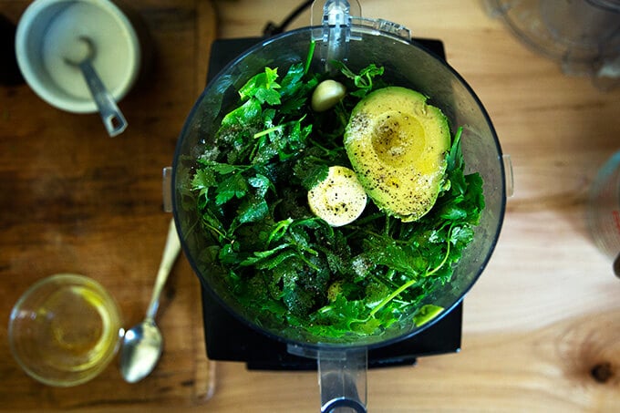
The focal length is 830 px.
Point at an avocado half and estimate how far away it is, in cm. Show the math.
Position in the image: (398, 150)
Edges: (386, 87), (412, 220)
Apparent span = √((412 - 386)² + (220 - 87)²) = 136 px
Physical span ≈ 8.8 cm
Distance = focal length × physical span / apparent span = 830 × 8.8 / 136 = 53.7 cm
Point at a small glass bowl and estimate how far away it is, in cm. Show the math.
Position in the image: (65, 330)
Edges: (19, 364), (110, 295)
Apparent span = √((110 - 19)² + (364 - 295)²) = 114 px
Physical span ≈ 9.2 cm
Distance = focal length × physical span / apparent span = 830 × 9.2 / 114 = 67.0 cm
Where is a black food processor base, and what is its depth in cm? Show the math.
Position in the image: (276, 352)
Edges: (213, 43), (369, 366)
Apparent span = √((369 - 213)² + (366 - 43)²) = 359 px
Physical span ≈ 25.9 cm
Distance = focal length × physical span / apparent span = 830 × 25.9 / 359 = 59.9 cm
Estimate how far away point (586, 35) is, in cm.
70.7
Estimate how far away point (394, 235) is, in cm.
55.8
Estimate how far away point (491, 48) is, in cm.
67.6
